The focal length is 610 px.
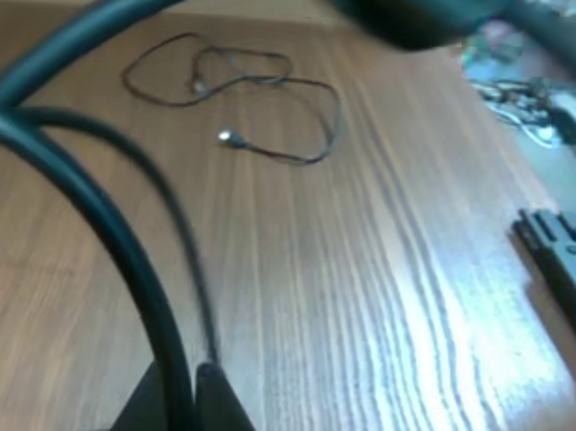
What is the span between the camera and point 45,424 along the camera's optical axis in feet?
1.099

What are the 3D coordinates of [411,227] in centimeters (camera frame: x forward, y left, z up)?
(52.8, -9.9, -0.9)

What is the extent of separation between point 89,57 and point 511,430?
546mm

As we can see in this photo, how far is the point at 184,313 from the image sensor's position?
0.414 meters

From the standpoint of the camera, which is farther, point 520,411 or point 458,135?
point 458,135

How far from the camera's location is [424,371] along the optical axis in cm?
41.7

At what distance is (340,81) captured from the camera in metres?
0.709

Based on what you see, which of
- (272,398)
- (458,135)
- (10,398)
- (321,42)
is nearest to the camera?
(10,398)

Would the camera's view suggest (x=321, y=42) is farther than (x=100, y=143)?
Yes

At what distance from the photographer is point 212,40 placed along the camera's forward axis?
2.445 feet

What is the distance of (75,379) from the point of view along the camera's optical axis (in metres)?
0.360

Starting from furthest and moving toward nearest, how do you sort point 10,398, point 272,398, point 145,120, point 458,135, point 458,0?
point 458,135
point 145,120
point 272,398
point 10,398
point 458,0

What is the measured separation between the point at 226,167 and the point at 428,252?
7.27 inches

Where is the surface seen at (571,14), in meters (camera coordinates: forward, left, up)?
(2.414, -1.048, 0.762)

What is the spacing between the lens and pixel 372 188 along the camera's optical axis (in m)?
0.561

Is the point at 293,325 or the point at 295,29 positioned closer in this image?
the point at 293,325

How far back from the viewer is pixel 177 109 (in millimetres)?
610

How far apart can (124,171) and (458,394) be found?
31.1 cm

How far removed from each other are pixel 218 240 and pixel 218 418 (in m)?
0.403

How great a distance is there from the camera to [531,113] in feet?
7.569

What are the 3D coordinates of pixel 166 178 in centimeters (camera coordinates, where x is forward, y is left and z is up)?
(50.3, 10.3, 3.1)

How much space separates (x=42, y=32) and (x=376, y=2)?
0.734m

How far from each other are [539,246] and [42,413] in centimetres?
39.0
